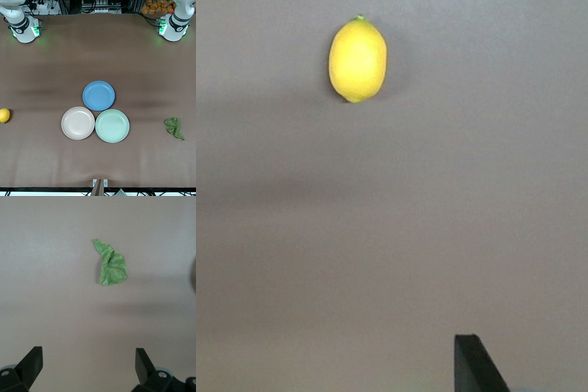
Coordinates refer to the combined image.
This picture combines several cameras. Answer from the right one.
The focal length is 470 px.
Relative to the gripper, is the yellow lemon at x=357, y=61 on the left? no
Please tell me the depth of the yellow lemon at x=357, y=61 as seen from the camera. 0.489m
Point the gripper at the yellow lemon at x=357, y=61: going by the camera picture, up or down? up
